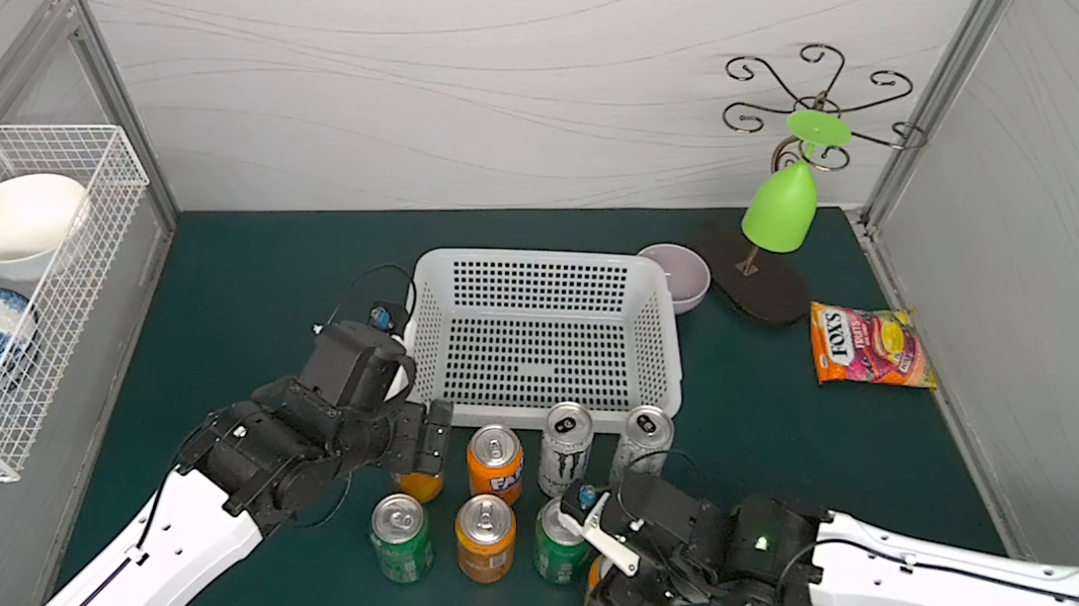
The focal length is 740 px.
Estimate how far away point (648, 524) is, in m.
0.58
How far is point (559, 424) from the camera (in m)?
0.83
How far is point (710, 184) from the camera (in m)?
1.26
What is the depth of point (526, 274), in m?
1.17
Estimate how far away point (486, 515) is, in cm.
79.4
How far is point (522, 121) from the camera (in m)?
1.15
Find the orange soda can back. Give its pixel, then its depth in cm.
(487, 523), 78.9 cm
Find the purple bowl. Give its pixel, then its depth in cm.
(688, 272), 112.1 cm
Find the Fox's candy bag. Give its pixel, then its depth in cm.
(849, 345), 104.6 cm
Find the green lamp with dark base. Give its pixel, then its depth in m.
(769, 284), 1.140 m
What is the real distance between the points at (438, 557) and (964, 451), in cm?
72.0
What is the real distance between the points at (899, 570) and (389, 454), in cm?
40.4
